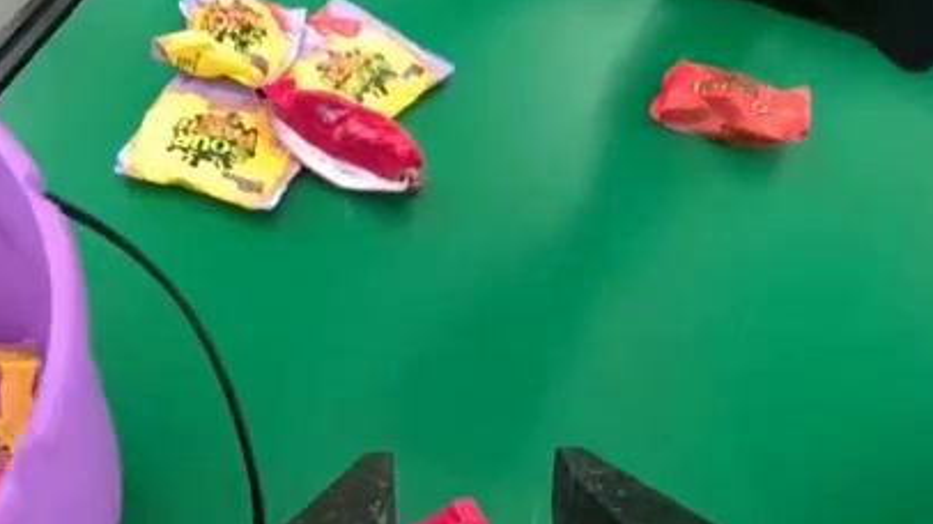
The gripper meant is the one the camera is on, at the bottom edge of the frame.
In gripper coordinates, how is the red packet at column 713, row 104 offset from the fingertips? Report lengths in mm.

right 156, up 47, forward 321

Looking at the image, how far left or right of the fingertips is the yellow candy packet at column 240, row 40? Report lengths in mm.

left 88

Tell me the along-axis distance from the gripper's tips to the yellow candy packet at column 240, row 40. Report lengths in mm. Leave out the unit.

300

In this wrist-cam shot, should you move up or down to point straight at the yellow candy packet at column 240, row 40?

up

